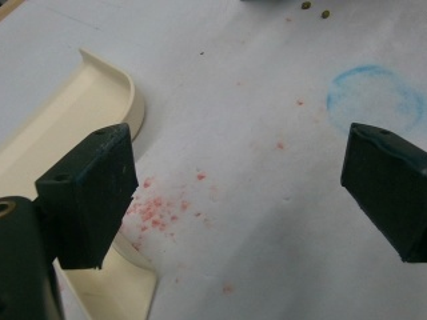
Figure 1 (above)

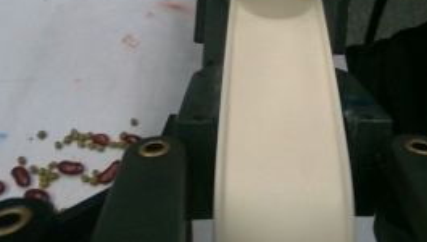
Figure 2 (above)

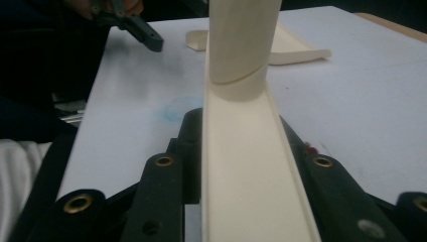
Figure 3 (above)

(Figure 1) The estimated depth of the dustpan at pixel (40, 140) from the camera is 20.9 cm.
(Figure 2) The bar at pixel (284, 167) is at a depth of 6.9 cm.
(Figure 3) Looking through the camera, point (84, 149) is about 18.6 cm away.
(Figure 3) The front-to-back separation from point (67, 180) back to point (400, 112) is 5.3 cm.
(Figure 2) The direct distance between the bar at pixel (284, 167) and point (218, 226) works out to 1.7 cm.
